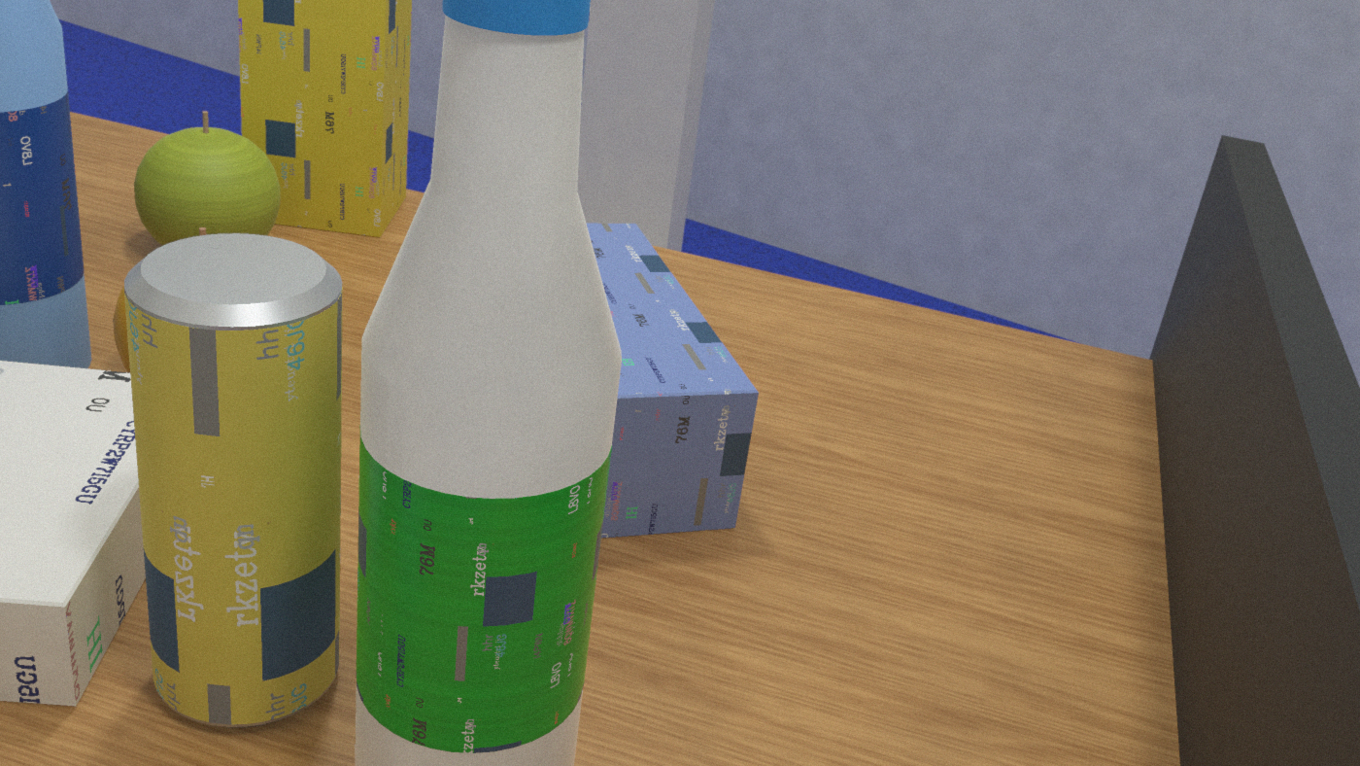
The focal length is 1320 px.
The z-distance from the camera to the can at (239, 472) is 33.6 centimeters.
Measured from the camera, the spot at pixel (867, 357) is 65.3 centimeters away.
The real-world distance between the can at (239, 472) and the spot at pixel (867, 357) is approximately 37.9 centimeters.
